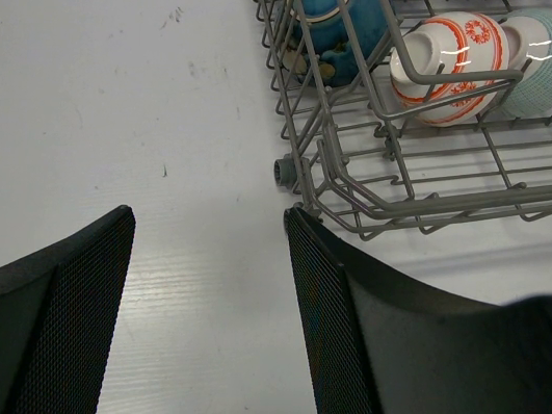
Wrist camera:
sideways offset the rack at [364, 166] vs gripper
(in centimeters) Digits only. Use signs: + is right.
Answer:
+15.1
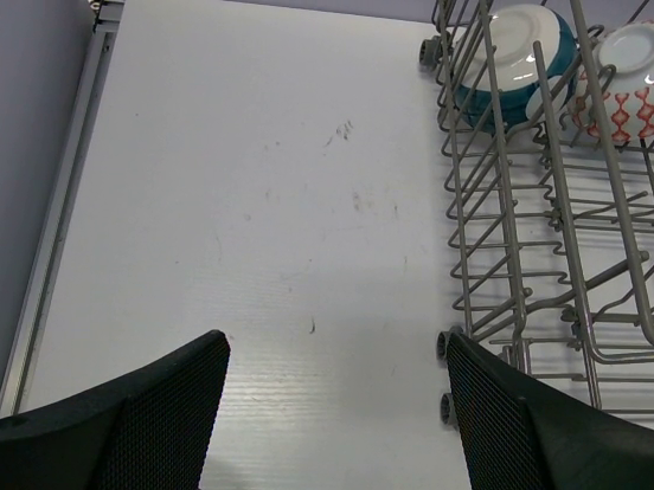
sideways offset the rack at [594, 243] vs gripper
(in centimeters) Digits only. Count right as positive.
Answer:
+24.4
